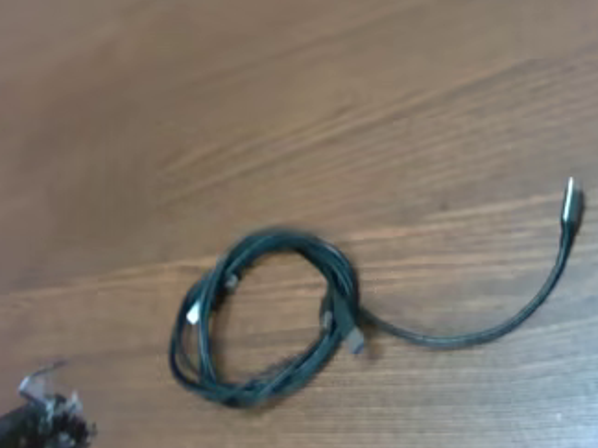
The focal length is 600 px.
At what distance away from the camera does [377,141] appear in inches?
18.79

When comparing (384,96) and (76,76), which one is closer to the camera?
(384,96)

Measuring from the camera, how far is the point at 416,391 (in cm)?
37.2

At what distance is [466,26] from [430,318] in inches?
9.86

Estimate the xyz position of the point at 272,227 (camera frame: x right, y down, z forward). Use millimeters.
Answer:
(-19, 3, 492)

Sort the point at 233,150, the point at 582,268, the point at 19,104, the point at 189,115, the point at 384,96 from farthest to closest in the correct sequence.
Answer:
the point at 19,104 > the point at 189,115 > the point at 233,150 > the point at 384,96 > the point at 582,268

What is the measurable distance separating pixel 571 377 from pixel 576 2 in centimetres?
28.7

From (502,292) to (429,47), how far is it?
0.23 m

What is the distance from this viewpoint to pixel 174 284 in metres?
0.53

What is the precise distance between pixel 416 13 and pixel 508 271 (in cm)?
26.4

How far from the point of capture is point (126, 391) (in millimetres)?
502

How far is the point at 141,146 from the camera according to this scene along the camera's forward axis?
25.26 inches

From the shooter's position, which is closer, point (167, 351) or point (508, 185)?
point (508, 185)

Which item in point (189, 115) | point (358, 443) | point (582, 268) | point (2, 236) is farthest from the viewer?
point (2, 236)

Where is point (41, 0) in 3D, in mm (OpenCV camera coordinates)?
(-322, -284, 805)

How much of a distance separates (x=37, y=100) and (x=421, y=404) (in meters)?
0.65

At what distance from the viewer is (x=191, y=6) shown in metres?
0.72

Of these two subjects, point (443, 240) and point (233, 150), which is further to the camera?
point (233, 150)

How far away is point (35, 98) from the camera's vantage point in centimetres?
80.9

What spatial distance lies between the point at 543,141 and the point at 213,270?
26.9 centimetres

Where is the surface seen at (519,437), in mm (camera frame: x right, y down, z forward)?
(125, 122, 327)

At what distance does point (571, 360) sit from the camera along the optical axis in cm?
32.8

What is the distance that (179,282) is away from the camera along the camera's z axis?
0.53m
